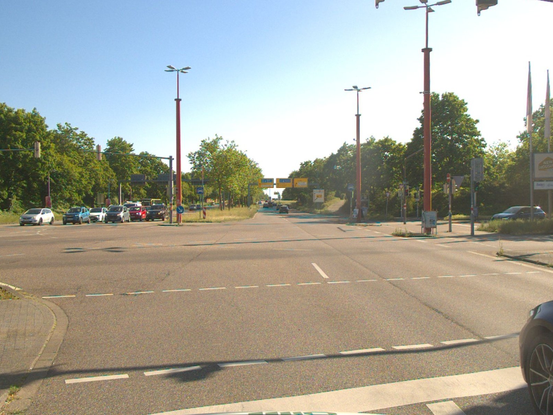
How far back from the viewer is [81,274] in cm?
1264

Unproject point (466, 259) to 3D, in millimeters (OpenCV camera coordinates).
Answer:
(5672, 1470, 16792)

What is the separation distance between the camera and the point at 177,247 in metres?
20.1

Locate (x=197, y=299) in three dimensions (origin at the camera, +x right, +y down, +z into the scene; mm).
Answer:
(-1349, 1490, 9502)

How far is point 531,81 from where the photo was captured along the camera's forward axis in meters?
35.5

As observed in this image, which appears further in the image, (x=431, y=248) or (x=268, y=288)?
(x=431, y=248)

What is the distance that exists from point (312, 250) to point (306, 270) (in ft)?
18.3

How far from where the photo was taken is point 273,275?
1275 cm

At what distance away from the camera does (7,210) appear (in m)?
66.1

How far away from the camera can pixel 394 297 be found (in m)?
10.00

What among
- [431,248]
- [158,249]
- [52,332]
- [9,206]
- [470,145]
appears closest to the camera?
[52,332]

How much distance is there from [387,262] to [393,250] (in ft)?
13.6

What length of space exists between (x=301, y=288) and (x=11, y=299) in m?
5.17

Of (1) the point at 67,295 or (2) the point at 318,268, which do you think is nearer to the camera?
(1) the point at 67,295

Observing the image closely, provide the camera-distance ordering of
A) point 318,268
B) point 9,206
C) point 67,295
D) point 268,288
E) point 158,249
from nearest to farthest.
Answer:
point 67,295 → point 268,288 → point 318,268 → point 158,249 → point 9,206

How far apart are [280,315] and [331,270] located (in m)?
5.64

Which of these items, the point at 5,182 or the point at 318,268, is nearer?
the point at 318,268

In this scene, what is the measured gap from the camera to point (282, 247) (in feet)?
69.0

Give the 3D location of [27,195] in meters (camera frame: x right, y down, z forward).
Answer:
(-34.84, -1.64, 77.37)

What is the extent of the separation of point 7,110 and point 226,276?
60.3 m

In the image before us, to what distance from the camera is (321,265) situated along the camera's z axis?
1481cm

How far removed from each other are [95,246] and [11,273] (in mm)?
8283

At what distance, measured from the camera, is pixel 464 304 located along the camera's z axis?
9.21 meters
